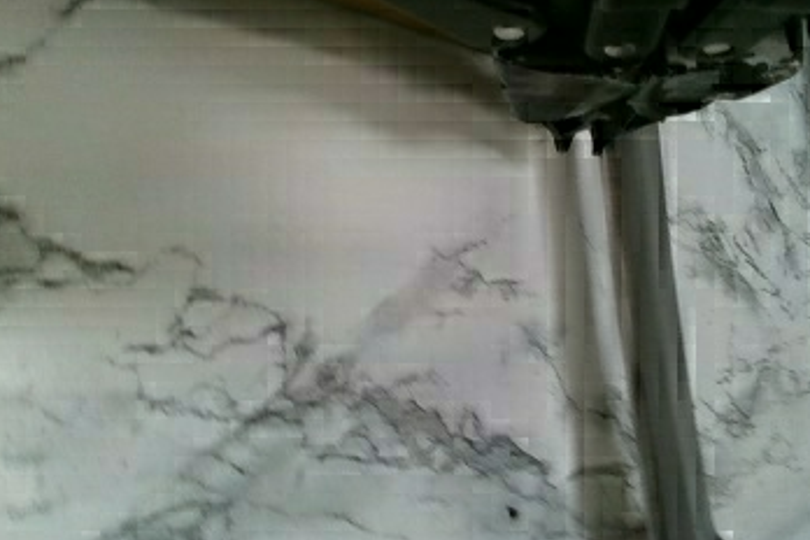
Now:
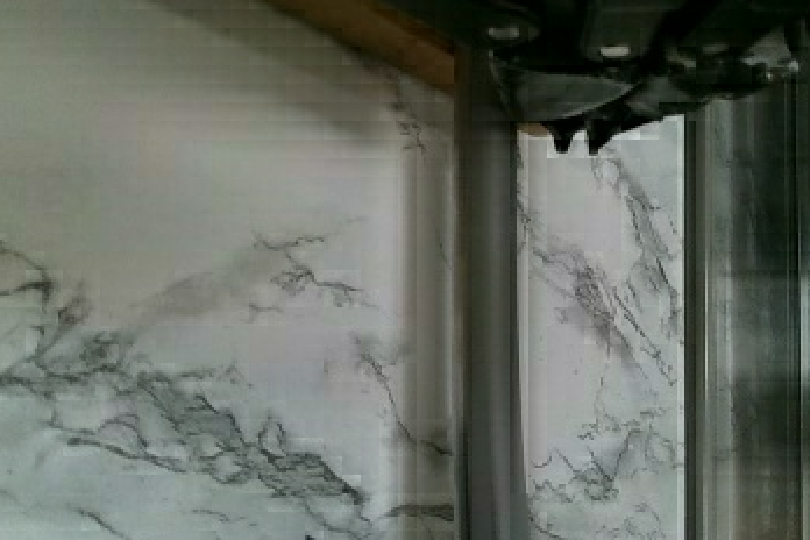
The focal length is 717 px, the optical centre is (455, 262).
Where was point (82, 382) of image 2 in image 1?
[321, 405]
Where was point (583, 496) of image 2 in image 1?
[725, 436]
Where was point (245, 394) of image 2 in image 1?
[444, 392]
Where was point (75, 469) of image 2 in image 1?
[327, 480]
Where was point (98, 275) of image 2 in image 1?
[319, 310]
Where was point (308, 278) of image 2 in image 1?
[478, 279]
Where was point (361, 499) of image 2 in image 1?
[546, 468]
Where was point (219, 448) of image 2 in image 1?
[431, 442]
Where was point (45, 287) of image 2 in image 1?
[281, 329]
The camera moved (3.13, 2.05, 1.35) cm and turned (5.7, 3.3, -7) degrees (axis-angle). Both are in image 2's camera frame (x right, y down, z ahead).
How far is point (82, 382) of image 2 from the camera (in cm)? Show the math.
In image 1: (321, 405)
Lens distortion: small
With the camera's turn undone = (321, 405) rotated by (-5.7, -3.3, 7) degrees = (252, 462)
Disparity in x = 252 - 82 = 170 px
Pixels from centre = 252 - 455 = -203 px
Depth = (focal length * move right - pixels from centre * move ahead) / disparity = (717 * 3.13 - (-203) * 1.35) / 170 = (2244.21 - (-274.05)) / 170 = 2518.26 / 170 = 14.8 cm
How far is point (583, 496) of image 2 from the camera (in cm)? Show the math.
In image 1: (725, 436)
Lens distortion: small
With the camera's turn undone = (725, 436) rotated by (-5.7, -3.3, 7) degrees = (659, 539)
Disparity in x = 659 - 583 = 76 px
Pixels from centre = 659 - 455 = 204 px
Depth = (focal length * move right - pixels from centre * move ahead) / disparity = (717 * 3.13 - 204 * 1.35) / 76 = (2244.21 - 275.4) / 76 = 1968.81 / 76 = 25.9 cm
